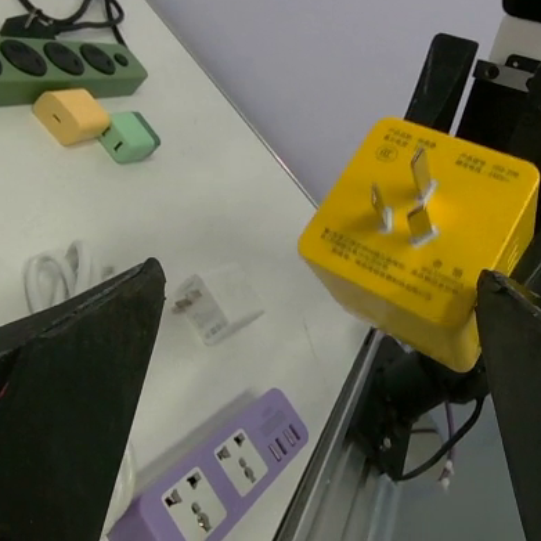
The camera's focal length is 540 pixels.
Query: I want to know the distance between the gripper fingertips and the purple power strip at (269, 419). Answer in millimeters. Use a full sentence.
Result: Measured from the fingertips, the purple power strip is 280 mm away.
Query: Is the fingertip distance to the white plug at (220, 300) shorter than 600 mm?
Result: Yes.
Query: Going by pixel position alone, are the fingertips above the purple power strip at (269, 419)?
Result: Yes.
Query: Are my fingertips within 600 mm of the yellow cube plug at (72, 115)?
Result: Yes.
